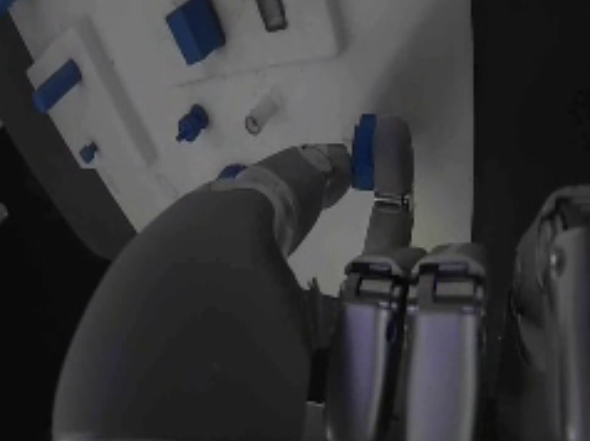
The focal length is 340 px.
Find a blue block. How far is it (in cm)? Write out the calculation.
Location: (197, 28)
Opposite edges: (185, 3), (209, 52)
Span in the image = sqrt((209 - 185)**2 + (52 - 3)**2) = 55 px
Real span ~ 2.1 cm
Depth = focal length * real span / span in the image = 340 * 2.1 / 55 = 13.0 cm
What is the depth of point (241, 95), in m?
0.179
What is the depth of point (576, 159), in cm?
11.9
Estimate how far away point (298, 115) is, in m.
0.170
